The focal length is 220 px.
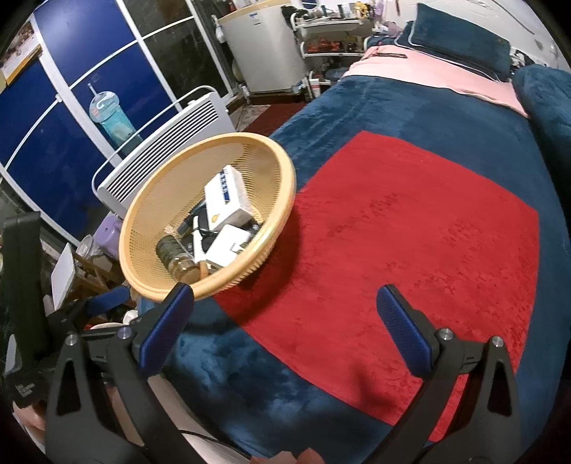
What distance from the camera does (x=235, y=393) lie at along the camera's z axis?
20.4cm

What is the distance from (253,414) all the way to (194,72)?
206.5 cm

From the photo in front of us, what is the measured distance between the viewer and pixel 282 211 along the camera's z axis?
21.3 cm

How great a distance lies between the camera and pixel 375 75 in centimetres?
62.1

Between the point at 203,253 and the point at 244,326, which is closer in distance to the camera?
the point at 244,326

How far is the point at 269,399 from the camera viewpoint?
19.3cm

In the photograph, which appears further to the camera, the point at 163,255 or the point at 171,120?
the point at 171,120

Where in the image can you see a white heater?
(171, 153)

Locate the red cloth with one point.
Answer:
(410, 232)

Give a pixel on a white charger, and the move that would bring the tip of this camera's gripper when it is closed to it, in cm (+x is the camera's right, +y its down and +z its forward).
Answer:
[228,245], offset (-7.2, -1.3, 15.7)

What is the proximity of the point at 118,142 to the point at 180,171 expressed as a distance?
1262 millimetres

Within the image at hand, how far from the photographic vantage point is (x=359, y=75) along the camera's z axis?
2.127 feet

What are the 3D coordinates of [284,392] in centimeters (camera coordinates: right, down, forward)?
(0.4, 18.4, 19.4)

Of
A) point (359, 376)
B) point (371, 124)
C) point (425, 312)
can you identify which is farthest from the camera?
point (371, 124)

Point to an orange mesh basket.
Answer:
(228, 278)

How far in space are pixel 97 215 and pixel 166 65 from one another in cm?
122.6

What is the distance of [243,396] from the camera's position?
7.91 inches

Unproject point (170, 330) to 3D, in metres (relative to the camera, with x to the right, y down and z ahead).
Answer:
(-0.049, 0.046, 0.080)

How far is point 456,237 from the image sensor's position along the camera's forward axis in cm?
24.7

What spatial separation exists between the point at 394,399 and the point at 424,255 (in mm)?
189

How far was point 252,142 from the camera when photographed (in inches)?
12.18

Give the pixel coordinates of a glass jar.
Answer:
(175, 255)
